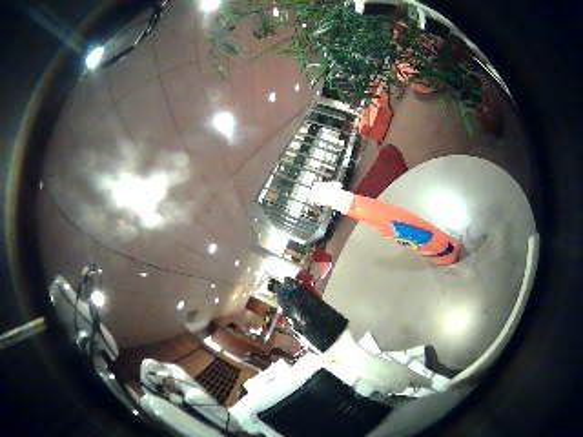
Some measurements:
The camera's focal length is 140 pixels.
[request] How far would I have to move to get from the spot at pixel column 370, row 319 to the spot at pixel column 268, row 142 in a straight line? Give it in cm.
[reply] It's about 460.7 centimeters.
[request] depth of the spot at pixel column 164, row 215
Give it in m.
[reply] Looks like 1.781 meters.
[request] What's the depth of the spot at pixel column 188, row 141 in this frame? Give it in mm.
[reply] 1718 millimeters.
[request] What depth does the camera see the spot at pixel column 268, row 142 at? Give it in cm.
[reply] It's about 401.9 centimeters away.
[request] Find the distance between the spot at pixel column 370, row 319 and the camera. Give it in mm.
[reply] It's about 294 millimeters away.
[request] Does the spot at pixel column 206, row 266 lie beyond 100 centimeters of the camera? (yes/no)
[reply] Yes.
